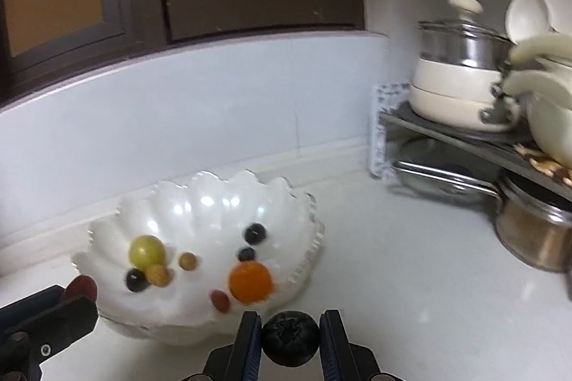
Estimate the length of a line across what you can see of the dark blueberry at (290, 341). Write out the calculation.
Real size: about 2.1 cm
Edge pixels: (290, 310), (290, 367)
Size in pixels = 367 - 310 = 57 px
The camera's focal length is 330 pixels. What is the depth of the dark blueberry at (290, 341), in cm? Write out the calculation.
Depth = focal length * real size / size in pixels = 330 * 2.1 / 57 = 12.2 cm
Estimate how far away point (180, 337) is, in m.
0.250
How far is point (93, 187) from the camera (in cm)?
42.9
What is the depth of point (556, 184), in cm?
26.3
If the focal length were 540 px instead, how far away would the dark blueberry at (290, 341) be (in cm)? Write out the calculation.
Depth = focal length * real size / size in pixels = 540 * 2.1 / 57 = 19.9 cm
